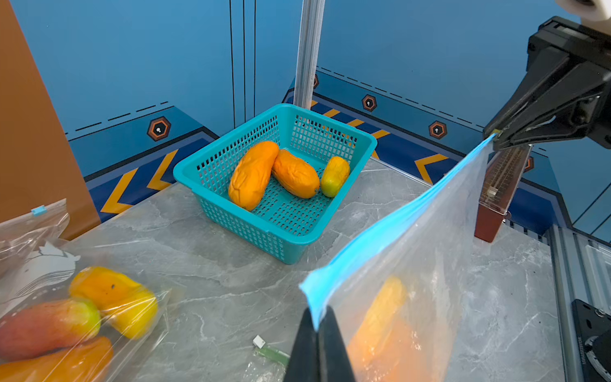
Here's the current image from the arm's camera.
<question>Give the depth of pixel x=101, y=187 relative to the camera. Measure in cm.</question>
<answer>approx. 49.0 cm</answer>
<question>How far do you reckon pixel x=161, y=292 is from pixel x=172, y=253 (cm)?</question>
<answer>approx. 6.4 cm</answer>
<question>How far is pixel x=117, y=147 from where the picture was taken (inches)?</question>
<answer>approx. 18.9 in</answer>
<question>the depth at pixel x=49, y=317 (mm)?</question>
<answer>approx. 317 mm</answer>
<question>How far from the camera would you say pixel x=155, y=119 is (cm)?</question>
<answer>approx. 51.2 cm</answer>
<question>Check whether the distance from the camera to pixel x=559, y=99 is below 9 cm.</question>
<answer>no</answer>
